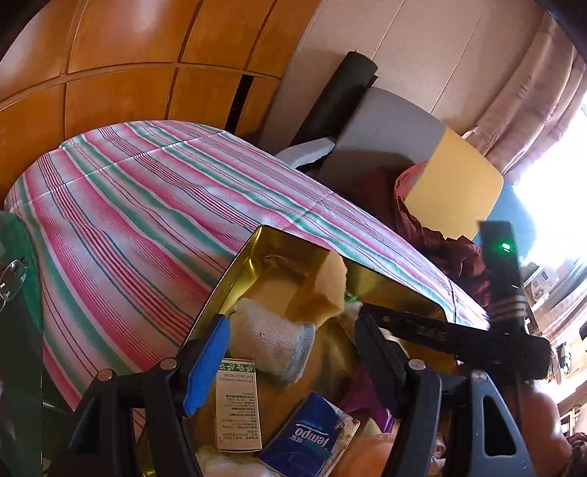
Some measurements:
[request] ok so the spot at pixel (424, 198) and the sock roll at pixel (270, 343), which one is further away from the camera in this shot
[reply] The spot at pixel (424, 198) lies farther out.
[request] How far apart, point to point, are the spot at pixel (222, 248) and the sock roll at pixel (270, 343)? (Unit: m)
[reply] About 0.147 m.
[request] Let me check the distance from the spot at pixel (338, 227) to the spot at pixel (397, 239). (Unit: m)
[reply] Somewhere around 0.159 m.
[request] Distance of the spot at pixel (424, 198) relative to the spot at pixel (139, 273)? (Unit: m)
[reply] Approximately 1.009 m.
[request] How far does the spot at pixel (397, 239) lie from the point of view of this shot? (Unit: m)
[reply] Close to 0.471 m.
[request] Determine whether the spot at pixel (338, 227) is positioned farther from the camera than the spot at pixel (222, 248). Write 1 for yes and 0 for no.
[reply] 1
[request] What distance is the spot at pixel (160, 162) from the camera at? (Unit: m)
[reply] Roughly 0.367 m.
